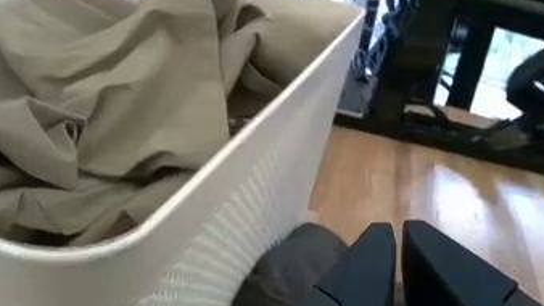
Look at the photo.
Input: Tell me the distance between the camera and the tan cloth at pixel (92, 102).
Output: 30.5 cm.
Input: depth from camera for the spot at (443, 202)
Output: 59.9 cm.
Input: Out of the spot at (87, 253) and the spot at (152, 161), which is closer in?
Output: The spot at (87, 253).
Input: If you measured straight from the spot at (32, 113) to the tan cloth at pixel (92, 102) with a ruler, what would you get?
Output: 4.3 cm.
Input: So how far away from us is the spot at (330, 15) in this picture?
Output: 42.3 cm.
